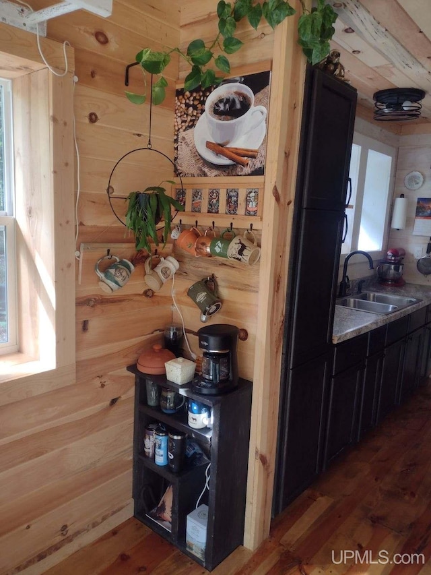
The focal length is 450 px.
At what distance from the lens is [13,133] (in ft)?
5.70

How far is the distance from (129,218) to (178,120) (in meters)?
0.58

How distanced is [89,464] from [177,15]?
2.06 metres

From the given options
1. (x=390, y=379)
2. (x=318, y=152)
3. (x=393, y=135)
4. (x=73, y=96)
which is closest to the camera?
(x=73, y=96)

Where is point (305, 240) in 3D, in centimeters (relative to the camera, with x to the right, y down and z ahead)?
(41, -21, 203)

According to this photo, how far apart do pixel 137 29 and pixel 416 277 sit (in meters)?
3.48

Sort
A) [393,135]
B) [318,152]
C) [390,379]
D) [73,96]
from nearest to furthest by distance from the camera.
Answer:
[73,96] → [318,152] → [390,379] → [393,135]

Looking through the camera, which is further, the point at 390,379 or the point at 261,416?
the point at 390,379

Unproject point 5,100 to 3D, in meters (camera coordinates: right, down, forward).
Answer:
(-0.80, -0.72, 1.72)

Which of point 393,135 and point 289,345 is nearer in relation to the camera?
point 289,345

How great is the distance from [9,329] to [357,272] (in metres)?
2.95

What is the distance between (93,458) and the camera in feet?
6.60

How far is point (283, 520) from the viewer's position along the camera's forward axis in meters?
2.26

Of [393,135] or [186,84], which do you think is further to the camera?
[393,135]

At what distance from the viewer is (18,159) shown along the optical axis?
1747mm

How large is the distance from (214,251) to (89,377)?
77 cm

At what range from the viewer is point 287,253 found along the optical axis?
1958mm

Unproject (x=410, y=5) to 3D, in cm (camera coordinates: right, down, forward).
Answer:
(86, -124, 197)

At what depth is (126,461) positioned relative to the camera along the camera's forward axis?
7.14ft

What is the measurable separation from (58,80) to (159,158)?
22.8 inches

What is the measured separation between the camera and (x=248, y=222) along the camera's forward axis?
191 centimetres

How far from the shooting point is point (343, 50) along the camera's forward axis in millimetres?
2518

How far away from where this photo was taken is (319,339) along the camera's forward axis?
7.48 ft
